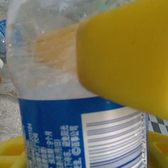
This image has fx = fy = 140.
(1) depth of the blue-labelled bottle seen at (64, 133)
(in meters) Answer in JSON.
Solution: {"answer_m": 0.047}
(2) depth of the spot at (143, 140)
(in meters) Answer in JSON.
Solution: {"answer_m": 0.057}
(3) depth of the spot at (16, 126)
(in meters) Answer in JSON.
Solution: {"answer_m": 0.261}
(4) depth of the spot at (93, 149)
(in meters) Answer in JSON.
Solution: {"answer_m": 0.047}
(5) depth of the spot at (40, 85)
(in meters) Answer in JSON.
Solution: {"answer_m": 0.050}
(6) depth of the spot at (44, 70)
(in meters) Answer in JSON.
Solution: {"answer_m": 0.052}
